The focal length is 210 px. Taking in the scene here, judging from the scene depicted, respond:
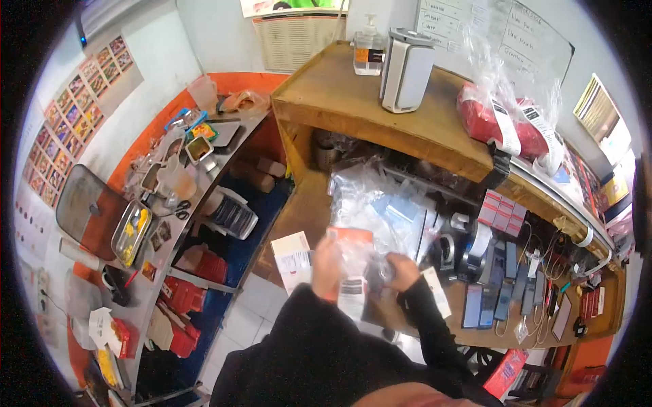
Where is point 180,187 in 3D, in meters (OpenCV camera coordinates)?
(-0.633, -0.072, 0.693)

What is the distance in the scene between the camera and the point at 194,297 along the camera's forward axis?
1.16 m

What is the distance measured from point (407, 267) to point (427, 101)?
1.351 feet

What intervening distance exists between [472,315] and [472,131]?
62.3cm

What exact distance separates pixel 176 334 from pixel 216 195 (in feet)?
3.45

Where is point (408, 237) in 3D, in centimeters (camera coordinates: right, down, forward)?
(25.2, 10.9, 65.2)

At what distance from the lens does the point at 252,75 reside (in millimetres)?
1211

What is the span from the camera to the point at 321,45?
66.8 centimetres

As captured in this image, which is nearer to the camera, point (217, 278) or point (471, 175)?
point (471, 175)

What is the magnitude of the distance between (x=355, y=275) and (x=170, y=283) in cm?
155.0

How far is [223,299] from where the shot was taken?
1.21 metres

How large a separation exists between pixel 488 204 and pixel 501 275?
30.3 cm

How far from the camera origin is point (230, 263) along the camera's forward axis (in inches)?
50.53

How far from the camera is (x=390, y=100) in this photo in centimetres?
36.6

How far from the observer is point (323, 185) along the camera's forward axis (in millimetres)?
811

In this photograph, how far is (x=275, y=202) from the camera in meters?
1.58

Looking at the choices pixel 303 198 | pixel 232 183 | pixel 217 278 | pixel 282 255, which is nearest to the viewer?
pixel 282 255

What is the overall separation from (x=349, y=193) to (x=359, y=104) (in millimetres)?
350

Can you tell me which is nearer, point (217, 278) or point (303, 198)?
point (303, 198)

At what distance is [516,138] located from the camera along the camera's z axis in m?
0.29

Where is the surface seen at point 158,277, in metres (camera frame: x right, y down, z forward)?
(-0.718, 0.301, 0.589)

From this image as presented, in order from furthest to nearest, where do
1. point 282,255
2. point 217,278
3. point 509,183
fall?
point 217,278, point 282,255, point 509,183

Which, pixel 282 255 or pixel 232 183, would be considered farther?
pixel 232 183
